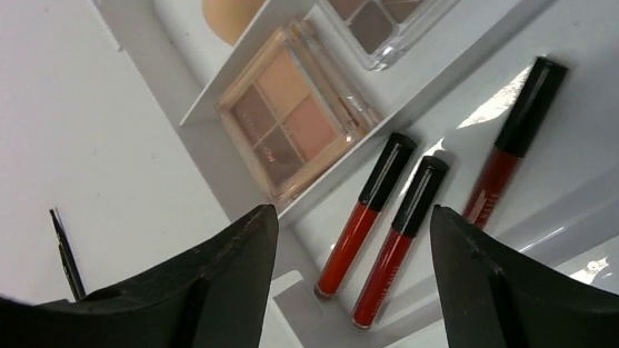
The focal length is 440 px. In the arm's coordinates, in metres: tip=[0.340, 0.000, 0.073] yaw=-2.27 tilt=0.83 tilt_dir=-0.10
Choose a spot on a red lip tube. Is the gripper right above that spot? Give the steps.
Red lip tube: at (391, 163)
Going straight down, the gripper lands at: (419, 178)
Error right in the image ≈ -0.014 m
Error up in the image ≈ 0.005 m
Image right, in the arm's axes = (cos(yaw), sin(yaw)) = (cos(-2.27), sin(-2.27)) = (-0.644, -0.765)
Image up, in the arm's axes = (-sin(yaw), cos(yaw)) = (0.765, -0.644)
Move = error right × image right + error up × image up = -0.014 × (-0.644, -0.765) + 0.005 × (0.765, -0.644) = (0.013, 0.007) m
New position = tip + move = (0.340, 0.000) + (0.013, 0.007) = (0.353, 0.007) m
Distance to move = √(0.013² + 0.007²) = 0.015 m
Lined up (within 0.02 m)? 0.015 < 0.02, so yes
